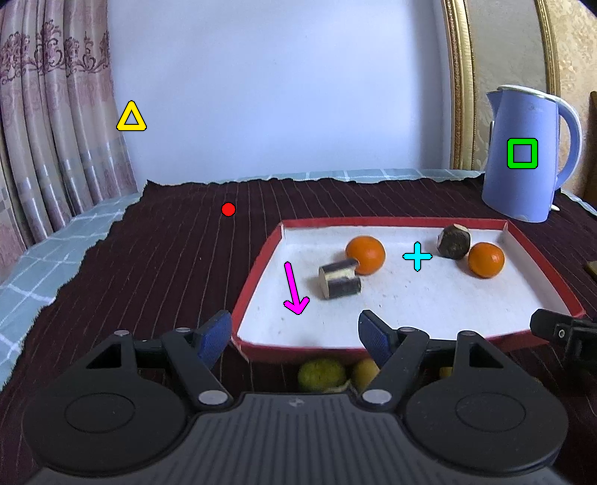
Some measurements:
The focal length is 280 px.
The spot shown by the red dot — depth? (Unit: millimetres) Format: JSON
{"estimate_mm": 490}
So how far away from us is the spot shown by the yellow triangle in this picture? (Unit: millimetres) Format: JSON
{"estimate_mm": 886}
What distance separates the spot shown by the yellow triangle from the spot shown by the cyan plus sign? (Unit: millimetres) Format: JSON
{"estimate_mm": 1134}
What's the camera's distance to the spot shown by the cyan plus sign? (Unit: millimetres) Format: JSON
{"estimate_mm": 311}
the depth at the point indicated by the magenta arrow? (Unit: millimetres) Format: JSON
{"estimate_mm": 257}
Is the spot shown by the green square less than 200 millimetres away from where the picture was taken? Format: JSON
{"estimate": false}
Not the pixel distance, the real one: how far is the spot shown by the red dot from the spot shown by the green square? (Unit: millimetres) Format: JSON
{"estimate_mm": 531}
